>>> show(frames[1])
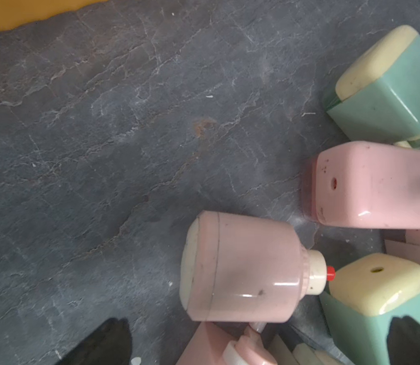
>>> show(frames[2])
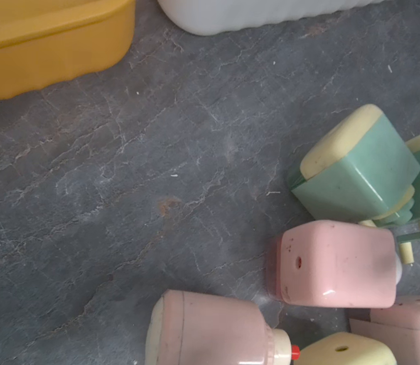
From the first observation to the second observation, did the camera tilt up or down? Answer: Up.
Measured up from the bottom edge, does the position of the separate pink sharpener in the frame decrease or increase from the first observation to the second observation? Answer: Decrease.
